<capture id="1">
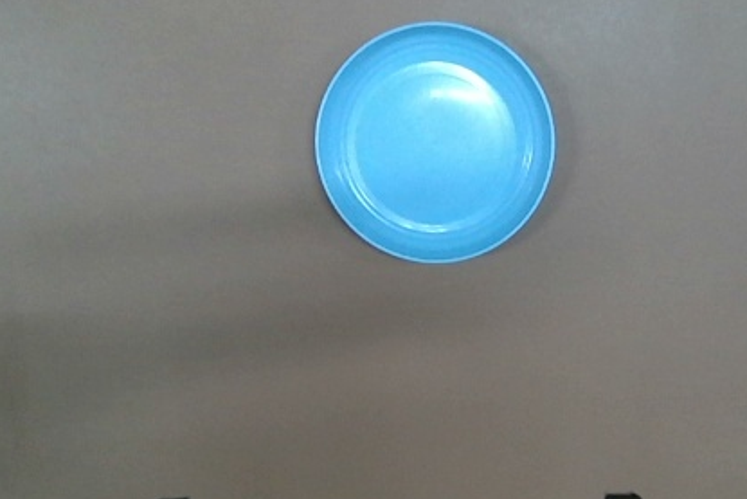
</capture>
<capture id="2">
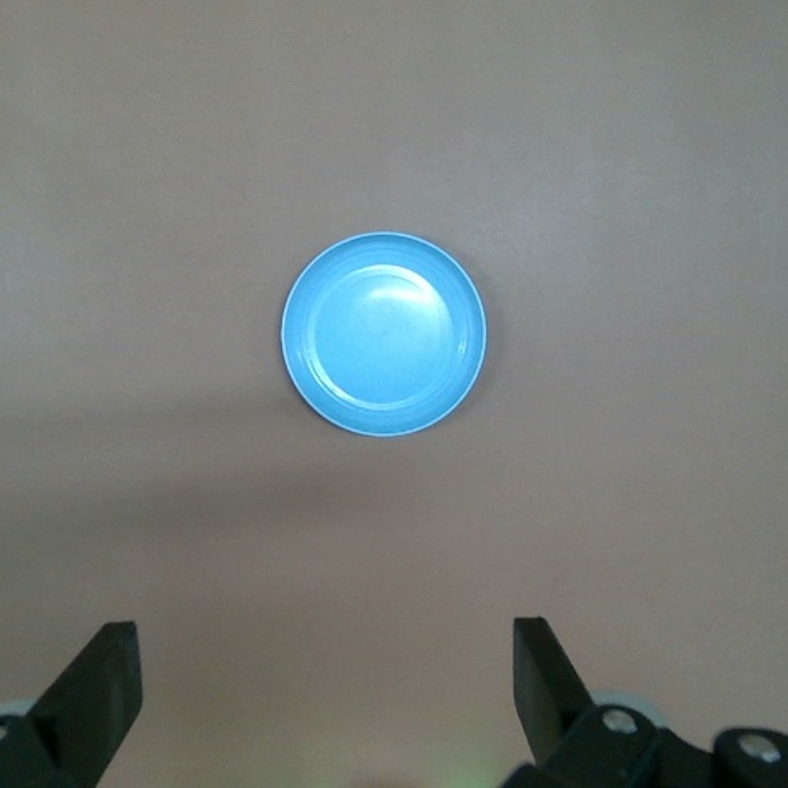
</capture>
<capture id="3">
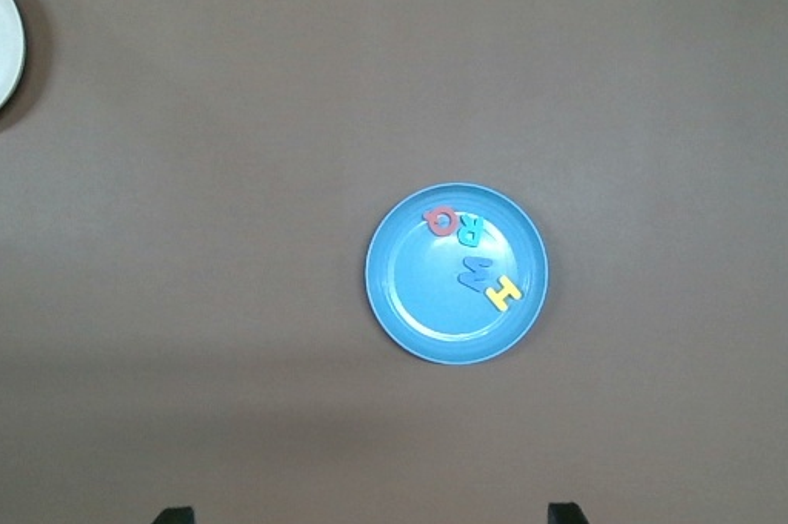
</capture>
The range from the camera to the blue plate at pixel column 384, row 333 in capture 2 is 25in.
